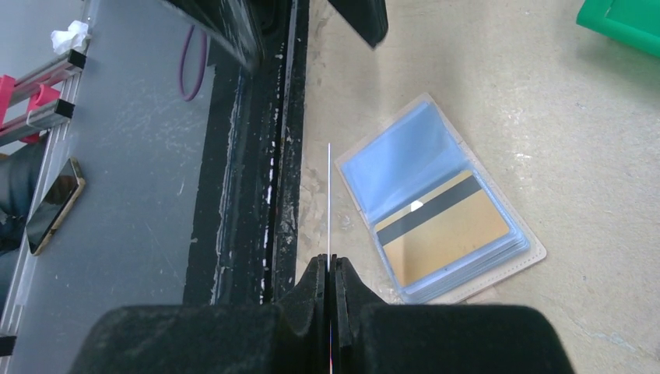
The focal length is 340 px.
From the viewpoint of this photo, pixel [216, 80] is 17.3 in away.
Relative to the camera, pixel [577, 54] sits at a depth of 9.6 in.
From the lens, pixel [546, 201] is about 9.1 in away.
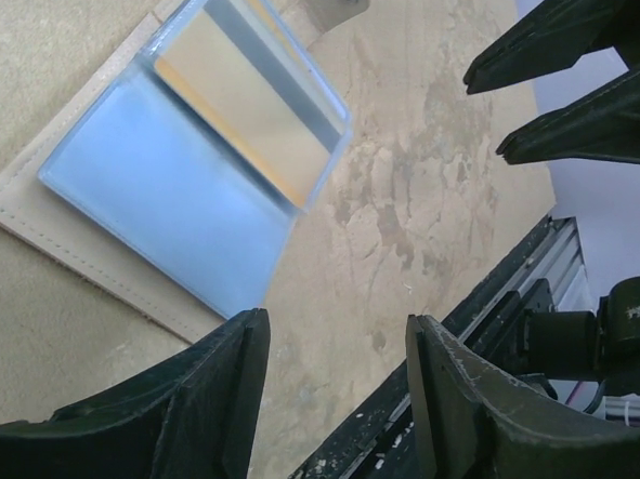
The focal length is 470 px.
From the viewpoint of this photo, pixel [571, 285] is 23.1 in away.
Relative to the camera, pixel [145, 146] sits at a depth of 6.8 in.
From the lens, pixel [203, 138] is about 7.5 in away.
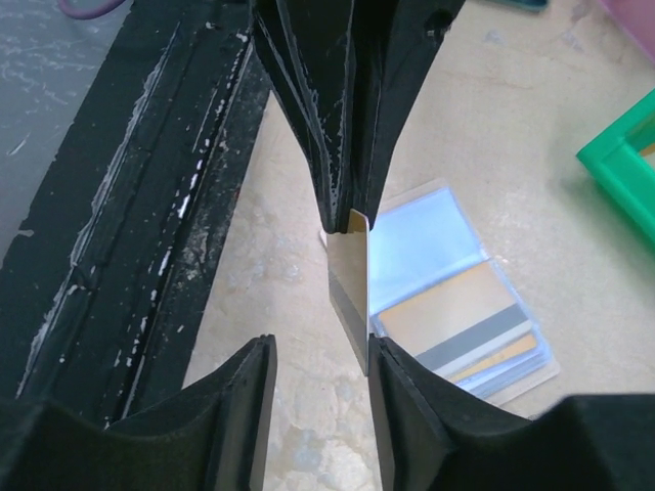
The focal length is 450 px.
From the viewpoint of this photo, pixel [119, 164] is 13.4 in away.
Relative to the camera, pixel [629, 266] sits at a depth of 12.6 in.
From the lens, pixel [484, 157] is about 13.9 in away.
